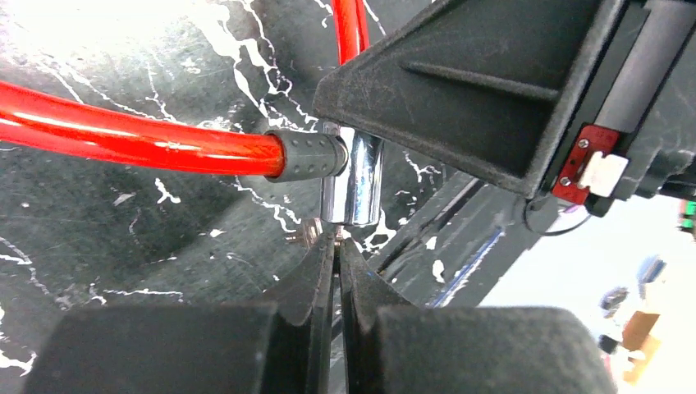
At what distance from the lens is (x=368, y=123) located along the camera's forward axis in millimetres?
118

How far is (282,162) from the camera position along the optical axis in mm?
111

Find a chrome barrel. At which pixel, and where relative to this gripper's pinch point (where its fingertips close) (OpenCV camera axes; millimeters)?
[354,176], offset (7, -27, -20)

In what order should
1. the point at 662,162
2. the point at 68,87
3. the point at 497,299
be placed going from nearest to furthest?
the point at 662,162 < the point at 68,87 < the point at 497,299

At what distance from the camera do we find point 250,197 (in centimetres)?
20.3

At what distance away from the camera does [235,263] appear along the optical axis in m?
0.209

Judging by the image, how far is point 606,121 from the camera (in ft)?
0.274

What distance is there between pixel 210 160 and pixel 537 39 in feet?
0.305

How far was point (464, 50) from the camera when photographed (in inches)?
3.99

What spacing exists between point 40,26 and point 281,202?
0.132 meters

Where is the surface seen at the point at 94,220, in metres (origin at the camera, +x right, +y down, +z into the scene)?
(-0.115, 0.009, 0.164)

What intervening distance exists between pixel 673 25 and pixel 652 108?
0.069ft

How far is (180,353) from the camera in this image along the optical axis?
3.1 cm

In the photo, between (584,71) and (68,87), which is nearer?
(584,71)

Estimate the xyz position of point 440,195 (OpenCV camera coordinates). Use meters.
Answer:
(0.084, -0.004, 0.301)

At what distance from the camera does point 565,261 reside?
0.467 m

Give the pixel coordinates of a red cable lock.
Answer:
(148,136)

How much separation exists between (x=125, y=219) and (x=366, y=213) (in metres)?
0.120
